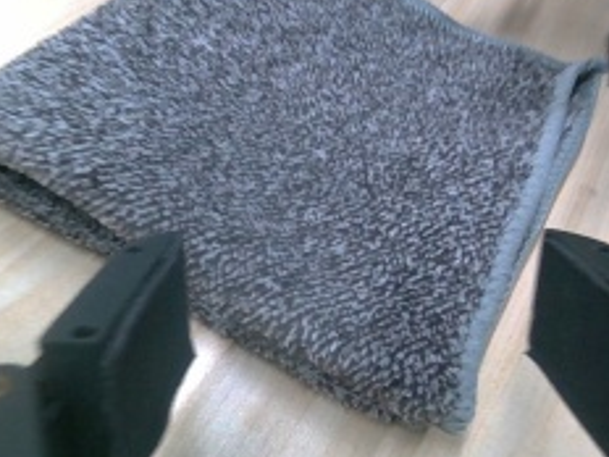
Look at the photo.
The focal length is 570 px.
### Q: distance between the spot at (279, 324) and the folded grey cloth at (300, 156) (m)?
Somewhere around 0.048 m.

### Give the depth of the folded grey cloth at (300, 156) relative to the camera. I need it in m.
Estimated at 0.148 m.

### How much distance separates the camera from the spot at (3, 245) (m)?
Estimated at 0.140 m.

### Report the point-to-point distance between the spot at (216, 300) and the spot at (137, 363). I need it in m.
Roughly 0.052 m.

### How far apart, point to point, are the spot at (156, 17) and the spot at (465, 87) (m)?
roughly 0.096 m

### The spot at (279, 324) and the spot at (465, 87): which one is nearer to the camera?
Going with the spot at (279, 324).

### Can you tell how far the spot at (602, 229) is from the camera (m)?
I'd say 0.175 m.

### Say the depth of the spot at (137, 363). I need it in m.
0.074 m, roughly.

